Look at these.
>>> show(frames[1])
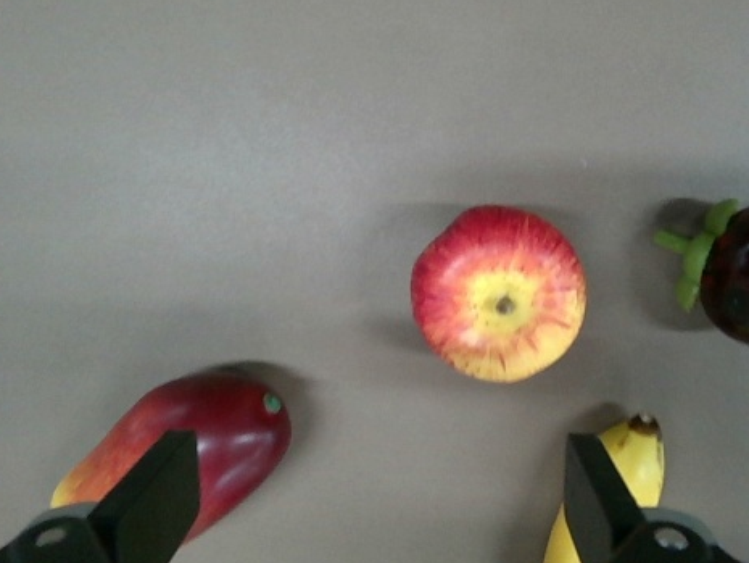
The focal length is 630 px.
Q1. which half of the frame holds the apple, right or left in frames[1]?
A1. Right

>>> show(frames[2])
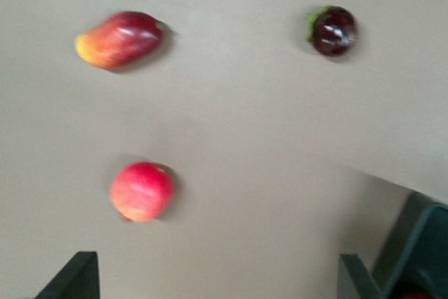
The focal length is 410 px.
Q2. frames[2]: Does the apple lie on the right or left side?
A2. Left

